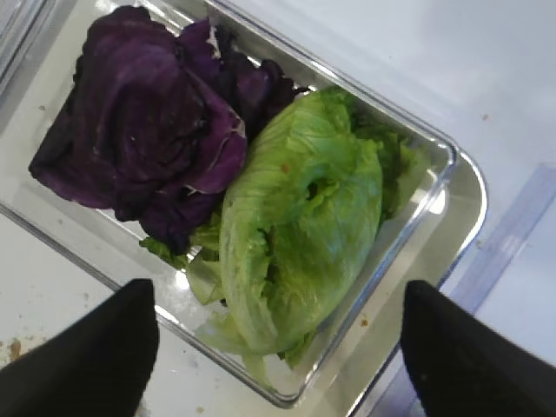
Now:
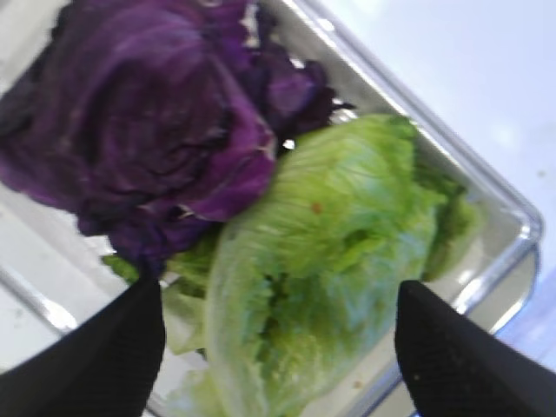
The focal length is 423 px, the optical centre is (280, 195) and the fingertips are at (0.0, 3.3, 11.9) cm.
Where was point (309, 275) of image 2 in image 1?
[290, 222]
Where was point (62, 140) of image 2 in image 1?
[94, 150]
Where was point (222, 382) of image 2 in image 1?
[240, 318]
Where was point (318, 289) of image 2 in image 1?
[300, 233]
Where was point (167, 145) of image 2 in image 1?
[166, 140]
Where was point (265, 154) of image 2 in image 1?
[238, 133]
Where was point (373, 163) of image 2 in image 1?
[321, 127]
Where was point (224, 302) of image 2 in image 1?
[231, 255]
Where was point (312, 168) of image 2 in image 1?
[277, 139]
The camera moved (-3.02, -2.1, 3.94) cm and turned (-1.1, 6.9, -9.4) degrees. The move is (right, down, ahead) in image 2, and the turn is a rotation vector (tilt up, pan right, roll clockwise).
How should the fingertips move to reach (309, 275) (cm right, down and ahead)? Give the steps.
Same point in image 1: (290, 222)
Lens distortion: small
Corrected for the turn = (290, 222) rotated by (1.1, -6.9, 9.4) degrees = (235, 211)
Parallax in x = 235 - 309 = -74 px
Pixels from centre = 235 - 280 = -45 px
Depth = (focal length * move right - pixels from centre * move ahead) / parallax = (423 * (-3.02) - (-45) * 3.94) / (-74) = (-1277.46 - (-177.3)) / (-74) = -1100.16 / (-74) = 14.9 cm
Right of the camera = (x - centre x) * depth / focal length = (309 - 280) * 14.9 / 423 = 1.0 cm
Down from the camera = (y - centre y) * depth / focal length = (275 - 195) * 14.9 / 423 = 2.8 cm
From the fingertips = (right, down, depth) - fingertips = (1.0, 2.8, 14.9) - (0.0, 3.3, 11.9) = (1.0, -0.5, 3.0) cm
Would the fingertips close on that exact spot? no
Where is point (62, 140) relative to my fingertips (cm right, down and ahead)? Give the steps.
Same point in image 1: (94, 150)
Lens distortion: small
Corrected for the turn = (94, 150) rotated by (1.1, -6.9, 9.4) degrees = (41, 103)
Parallax in y = 103 - 140 = -37 px
Pixels from centre = 103 - 195 = -92 px
Depth = (focal length * move down - pixels from centre * move ahead) / parallax = (423 * (-2.1) - (-92) * 3.94) / (-37) = (-888.3 - (-362.48)) / (-37) = -525.82 / (-37) = 14.2 cm
Right of the camera = (x - centre x) * depth / focal length = (62 - 280) * 14.2 / 423 = -7.3 cm
Down from the camera = (y - centre y) * depth / focal length = (140 - 195) * 14.2 / 423 = -1.8 cm
From the fingertips = (right, down, depth) - fingertips = (-7.3, -1.8, 14.2) - (0.0, 3.3, 11.9) = (-7.3, -5.1, 2.3) cm
Would the fingertips close on that exact spot? no
